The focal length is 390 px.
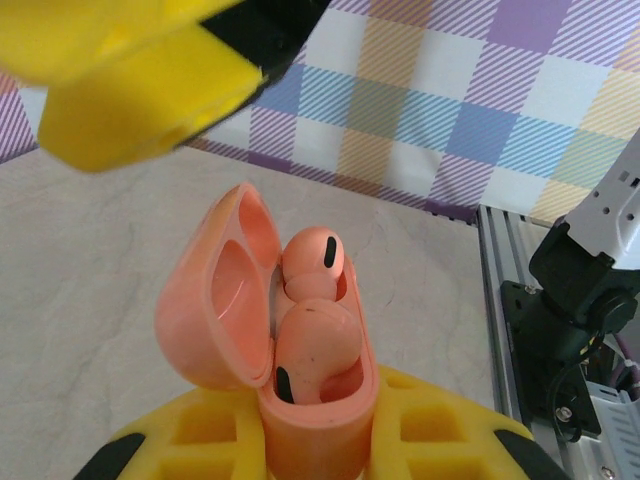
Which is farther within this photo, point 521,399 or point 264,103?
point 264,103

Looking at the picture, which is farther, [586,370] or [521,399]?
[586,370]

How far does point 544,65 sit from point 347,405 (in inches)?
26.06

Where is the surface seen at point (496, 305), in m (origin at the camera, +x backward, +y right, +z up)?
(-0.488, 0.227, -0.080)

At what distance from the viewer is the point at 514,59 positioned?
0.57 meters

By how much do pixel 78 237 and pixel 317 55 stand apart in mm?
449

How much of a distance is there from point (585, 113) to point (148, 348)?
670 millimetres

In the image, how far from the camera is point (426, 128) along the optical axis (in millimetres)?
654

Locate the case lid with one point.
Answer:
[214,300]

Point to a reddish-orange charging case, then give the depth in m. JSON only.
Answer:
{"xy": [316, 399], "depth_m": 0.067}

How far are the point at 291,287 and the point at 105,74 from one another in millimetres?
74

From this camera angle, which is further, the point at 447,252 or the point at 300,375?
the point at 447,252

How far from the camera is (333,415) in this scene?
0.06 m

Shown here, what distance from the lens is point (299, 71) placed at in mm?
659

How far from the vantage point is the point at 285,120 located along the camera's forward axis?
71.3 centimetres

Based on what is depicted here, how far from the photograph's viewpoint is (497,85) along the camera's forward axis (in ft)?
1.94

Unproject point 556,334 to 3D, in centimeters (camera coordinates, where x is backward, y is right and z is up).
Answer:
(-39.3, 24.5, -9.4)

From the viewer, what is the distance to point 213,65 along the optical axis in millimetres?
114

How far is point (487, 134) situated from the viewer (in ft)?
2.08
